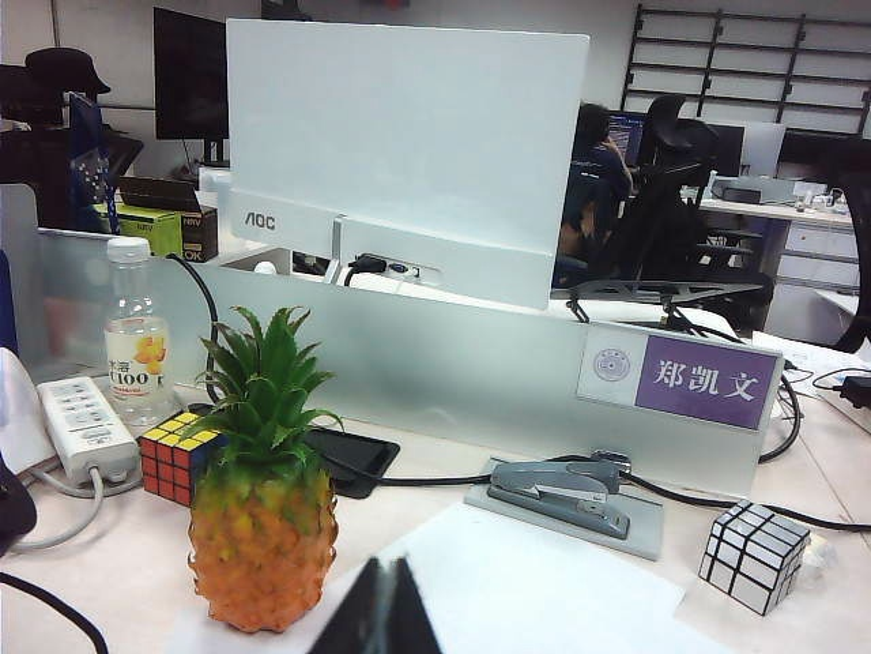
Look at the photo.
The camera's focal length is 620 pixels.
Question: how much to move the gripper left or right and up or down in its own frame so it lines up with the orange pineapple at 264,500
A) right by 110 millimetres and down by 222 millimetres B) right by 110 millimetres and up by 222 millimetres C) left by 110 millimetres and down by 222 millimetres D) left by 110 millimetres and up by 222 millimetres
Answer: C)

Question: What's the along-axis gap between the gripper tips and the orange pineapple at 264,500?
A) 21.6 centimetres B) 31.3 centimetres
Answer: A)

